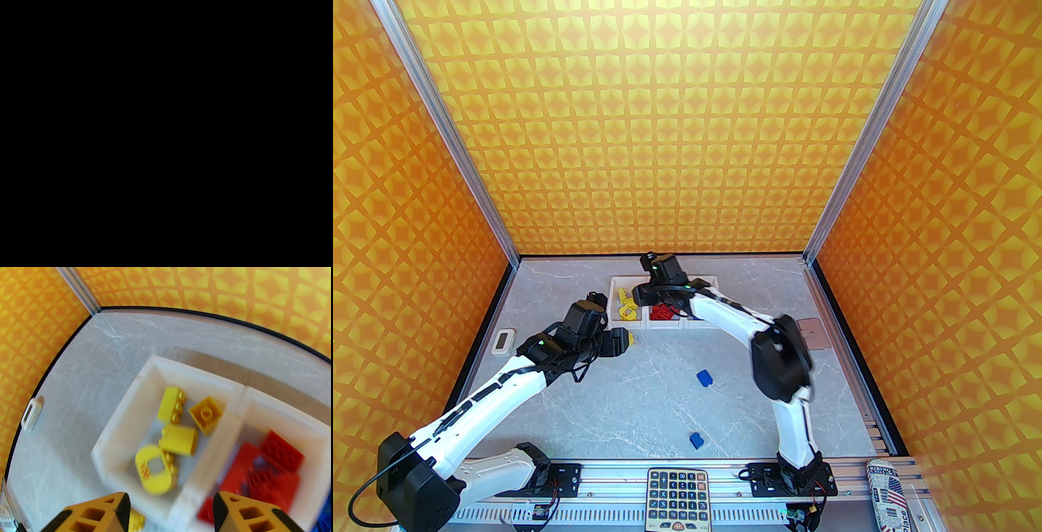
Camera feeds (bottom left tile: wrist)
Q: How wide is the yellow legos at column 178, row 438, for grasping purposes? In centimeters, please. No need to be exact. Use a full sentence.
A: To fit around the yellow legos at column 178, row 438, the fingers should spread 4 cm.
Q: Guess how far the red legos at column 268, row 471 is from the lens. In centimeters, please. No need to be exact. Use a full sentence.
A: From the lens, the red legos at column 268, row 471 is about 17 cm away.
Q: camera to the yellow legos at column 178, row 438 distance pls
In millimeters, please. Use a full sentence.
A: Relative to the camera, the yellow legos at column 178, row 438 sits at a depth of 209 mm.
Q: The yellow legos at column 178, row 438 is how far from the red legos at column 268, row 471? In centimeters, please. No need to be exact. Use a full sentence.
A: The 3D distance between the red legos at column 268, row 471 and the yellow legos at column 178, row 438 comes to 12 cm.
